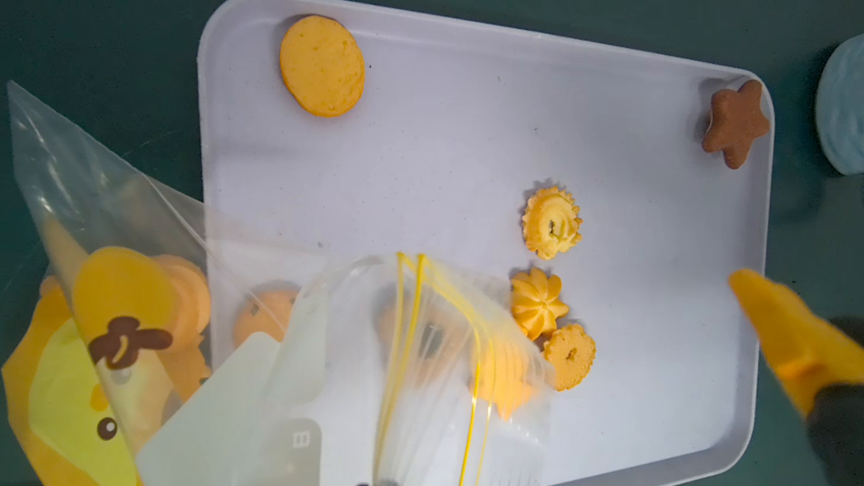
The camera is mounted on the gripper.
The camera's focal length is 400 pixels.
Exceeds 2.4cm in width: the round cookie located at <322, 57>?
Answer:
Yes.
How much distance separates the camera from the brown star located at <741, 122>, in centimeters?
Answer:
26.4
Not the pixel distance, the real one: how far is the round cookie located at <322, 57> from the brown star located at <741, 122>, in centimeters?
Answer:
27.9
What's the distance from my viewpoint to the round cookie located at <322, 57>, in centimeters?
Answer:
18.9
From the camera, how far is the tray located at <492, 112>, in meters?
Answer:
0.225
